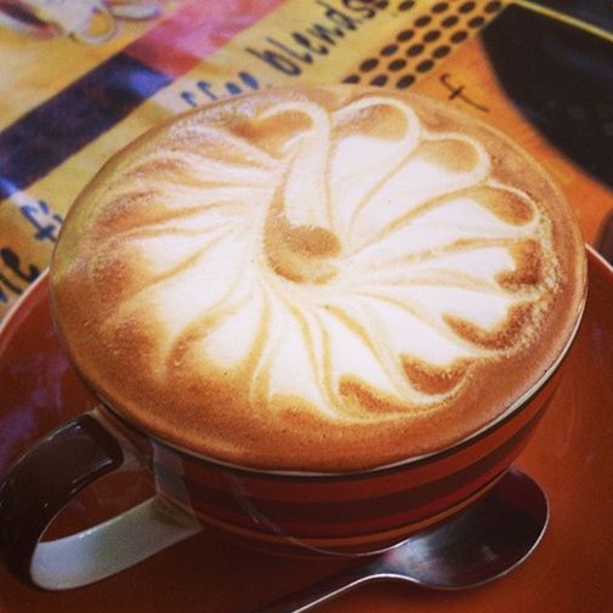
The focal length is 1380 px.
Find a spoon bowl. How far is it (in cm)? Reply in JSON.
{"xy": [475, 539], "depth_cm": 30.1}
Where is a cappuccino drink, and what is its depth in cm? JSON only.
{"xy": [317, 279], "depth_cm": 27.9}
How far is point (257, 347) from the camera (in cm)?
26.8
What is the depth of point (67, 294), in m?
0.278
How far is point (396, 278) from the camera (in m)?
0.278
